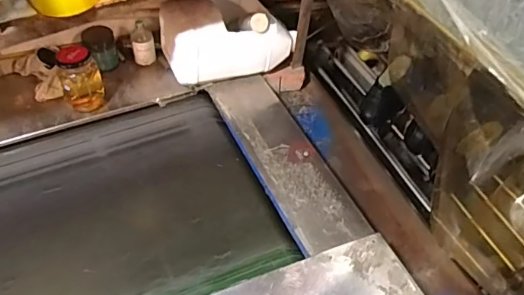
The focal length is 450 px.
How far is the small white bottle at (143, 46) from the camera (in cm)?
103.7
